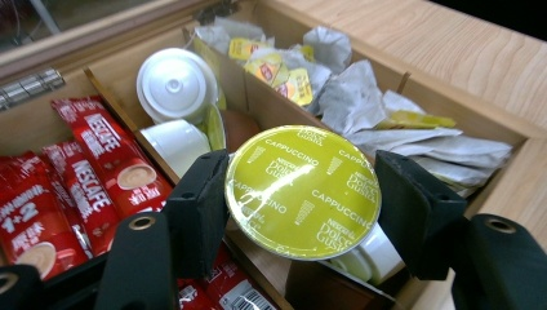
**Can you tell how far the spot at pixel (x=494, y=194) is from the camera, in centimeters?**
11.6 centimeters

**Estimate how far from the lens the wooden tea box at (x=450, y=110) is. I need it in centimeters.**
15.6 centimeters

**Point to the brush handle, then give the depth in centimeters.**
Not in the image

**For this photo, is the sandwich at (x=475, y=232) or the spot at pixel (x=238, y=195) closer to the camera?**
No sandwich in this image

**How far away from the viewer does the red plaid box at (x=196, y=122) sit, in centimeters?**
Not in the image

